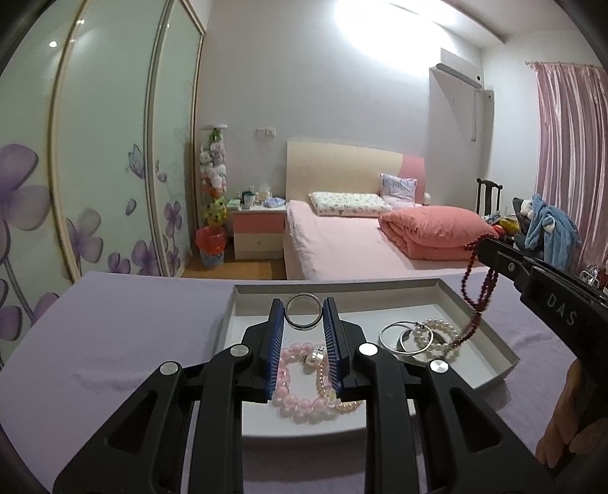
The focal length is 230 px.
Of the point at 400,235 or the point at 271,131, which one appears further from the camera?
the point at 271,131

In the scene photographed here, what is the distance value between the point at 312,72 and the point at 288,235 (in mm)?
1563

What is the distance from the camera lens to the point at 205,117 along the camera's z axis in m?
1.785

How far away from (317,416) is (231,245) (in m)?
2.027

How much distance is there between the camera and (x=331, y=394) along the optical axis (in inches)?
7.11

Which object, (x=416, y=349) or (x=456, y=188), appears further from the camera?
(x=456, y=188)

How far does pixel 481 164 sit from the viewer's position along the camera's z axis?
231.2 cm

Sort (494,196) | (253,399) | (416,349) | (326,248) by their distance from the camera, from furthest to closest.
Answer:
1. (494,196)
2. (326,248)
3. (416,349)
4. (253,399)

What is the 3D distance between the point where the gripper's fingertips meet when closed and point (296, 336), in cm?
15.1

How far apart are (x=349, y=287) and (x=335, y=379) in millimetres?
256

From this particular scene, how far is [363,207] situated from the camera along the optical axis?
1796 mm

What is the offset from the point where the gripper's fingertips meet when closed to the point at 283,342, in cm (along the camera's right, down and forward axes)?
(-2.3, 7.5, 12.2)

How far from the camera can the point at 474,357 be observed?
0.214 m

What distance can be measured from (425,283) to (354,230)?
3.987ft

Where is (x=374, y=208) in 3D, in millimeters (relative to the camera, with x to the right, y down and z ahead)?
(565, -303, 1799)

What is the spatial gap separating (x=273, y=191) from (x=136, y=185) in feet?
4.277

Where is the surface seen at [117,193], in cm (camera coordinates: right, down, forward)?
(-90.4, -25.9, 85.7)

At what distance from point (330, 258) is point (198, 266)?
1.236 meters

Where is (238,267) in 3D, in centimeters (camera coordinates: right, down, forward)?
(-53.4, 16.8, 187.3)

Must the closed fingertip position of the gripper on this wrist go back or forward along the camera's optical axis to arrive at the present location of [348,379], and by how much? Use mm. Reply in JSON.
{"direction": "back", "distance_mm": 63}

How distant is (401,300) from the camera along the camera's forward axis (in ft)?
1.076

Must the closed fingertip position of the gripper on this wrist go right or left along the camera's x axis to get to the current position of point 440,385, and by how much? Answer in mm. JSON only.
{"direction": "right", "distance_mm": 42}

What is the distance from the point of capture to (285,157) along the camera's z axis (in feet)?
6.707

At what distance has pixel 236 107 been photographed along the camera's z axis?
1801 millimetres

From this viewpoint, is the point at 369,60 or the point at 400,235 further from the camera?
the point at 369,60

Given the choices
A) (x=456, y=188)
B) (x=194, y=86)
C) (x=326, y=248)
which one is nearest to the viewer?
(x=326, y=248)

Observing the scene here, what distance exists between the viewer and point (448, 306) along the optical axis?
0.304 meters
